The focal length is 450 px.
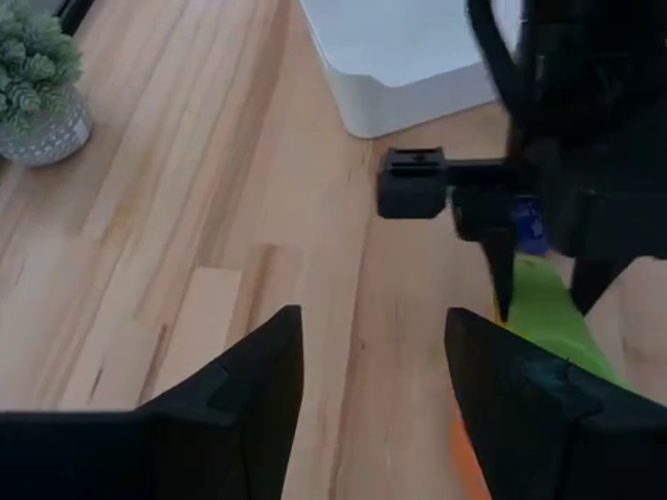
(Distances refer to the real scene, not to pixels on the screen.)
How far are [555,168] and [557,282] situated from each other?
12.3cm

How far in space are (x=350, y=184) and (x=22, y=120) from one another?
0.28 m

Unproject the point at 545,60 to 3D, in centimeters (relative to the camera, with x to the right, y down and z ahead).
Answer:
(8.2, -7.3, 17.2)

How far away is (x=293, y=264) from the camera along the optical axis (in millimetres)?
363

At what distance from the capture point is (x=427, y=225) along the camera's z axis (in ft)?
1.20

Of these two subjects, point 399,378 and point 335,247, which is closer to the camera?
point 399,378

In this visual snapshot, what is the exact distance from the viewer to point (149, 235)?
394 millimetres

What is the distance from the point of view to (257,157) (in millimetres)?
420

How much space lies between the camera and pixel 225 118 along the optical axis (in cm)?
45.0

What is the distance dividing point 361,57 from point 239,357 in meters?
0.44

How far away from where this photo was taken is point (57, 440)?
0.115ft

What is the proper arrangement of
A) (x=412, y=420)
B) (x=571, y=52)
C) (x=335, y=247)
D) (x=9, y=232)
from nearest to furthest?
(x=571, y=52)
(x=412, y=420)
(x=335, y=247)
(x=9, y=232)

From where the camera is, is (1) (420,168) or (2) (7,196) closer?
(1) (420,168)

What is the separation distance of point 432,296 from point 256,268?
0.14 m

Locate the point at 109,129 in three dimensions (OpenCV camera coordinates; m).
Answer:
(-0.229, -0.123, 0.463)

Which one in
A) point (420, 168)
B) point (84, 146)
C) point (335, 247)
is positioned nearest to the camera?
point (420, 168)

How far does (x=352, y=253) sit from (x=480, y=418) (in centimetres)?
27.6

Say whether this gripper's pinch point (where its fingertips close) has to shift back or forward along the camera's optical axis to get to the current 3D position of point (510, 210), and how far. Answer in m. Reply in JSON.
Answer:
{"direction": "forward", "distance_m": 0.104}

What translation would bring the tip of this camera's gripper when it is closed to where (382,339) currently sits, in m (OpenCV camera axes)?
(0.023, 0.045, 0.216)

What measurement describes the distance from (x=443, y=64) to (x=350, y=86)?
0.442 ft

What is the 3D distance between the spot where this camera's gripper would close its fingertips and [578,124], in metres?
0.12

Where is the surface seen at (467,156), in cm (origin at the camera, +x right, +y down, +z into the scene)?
(11.7, -8.2, 39.0)

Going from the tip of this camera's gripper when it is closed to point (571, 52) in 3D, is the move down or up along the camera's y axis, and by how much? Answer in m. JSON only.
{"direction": "up", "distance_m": 0.095}

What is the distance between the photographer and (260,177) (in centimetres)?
40.9

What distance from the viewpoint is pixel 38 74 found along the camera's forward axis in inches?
14.65

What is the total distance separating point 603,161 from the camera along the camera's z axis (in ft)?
0.49

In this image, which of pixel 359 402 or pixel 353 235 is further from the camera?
pixel 353 235
